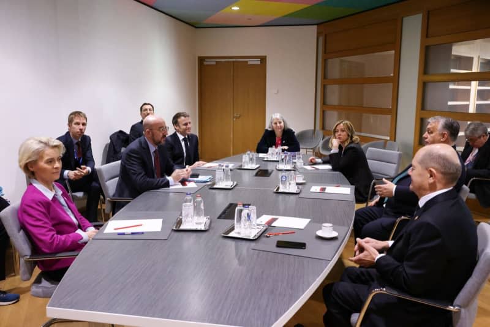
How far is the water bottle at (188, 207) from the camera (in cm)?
244.1
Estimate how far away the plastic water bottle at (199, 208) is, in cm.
249.8
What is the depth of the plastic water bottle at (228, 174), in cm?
366.4
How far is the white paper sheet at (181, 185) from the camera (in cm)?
356.4
